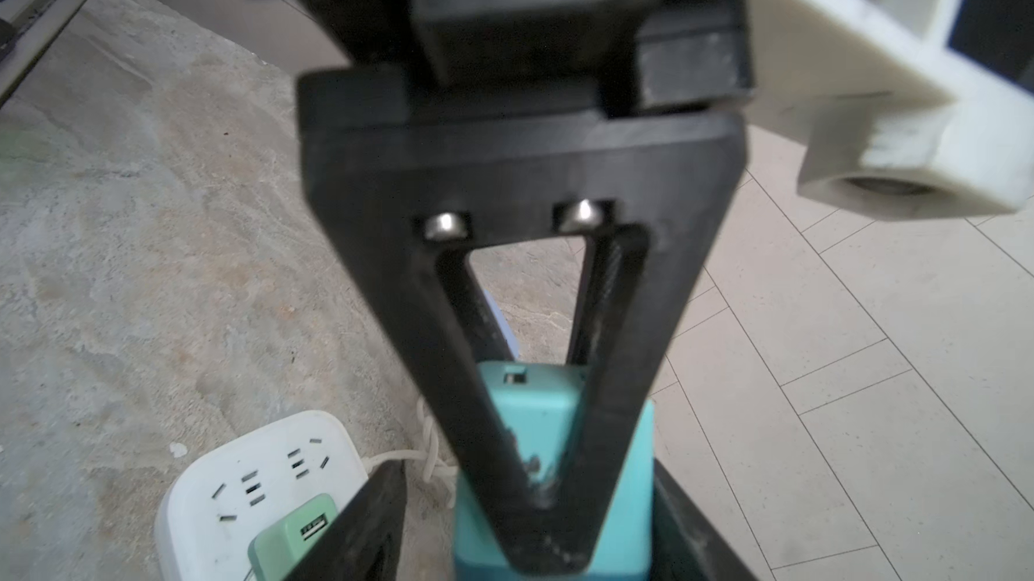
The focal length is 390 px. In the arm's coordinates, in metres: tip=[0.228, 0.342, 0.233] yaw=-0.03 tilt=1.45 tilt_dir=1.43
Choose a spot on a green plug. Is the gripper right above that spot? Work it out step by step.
Green plug: pixel (284, 541)
Where the gripper would land: below the picture
Error right in the picture ~ -0.004 m
Error up in the picture ~ 0.027 m
Picture right, in the arm's axes = (cos(yaw), sin(yaw)) = (cos(-0.03), sin(-0.03)) = (1.000, -0.030)
Picture up, in the arm's axes = (-sin(yaw), cos(yaw)) = (0.030, 1.000)
Move = error right * picture right + error up * picture up = -0.004 * (1.000, -0.030) + 0.027 * (0.030, 1.000) = (-0.003, 0.027) m
Target = tip + move = (0.228, 0.342) + (-0.003, 0.027) = (0.225, 0.369) m
Distance to move = sqrt((-0.003)**2 + 0.027**2) = 0.027 m
Lined up (within 0.02 m)? 0.027 >= 0.02, so no
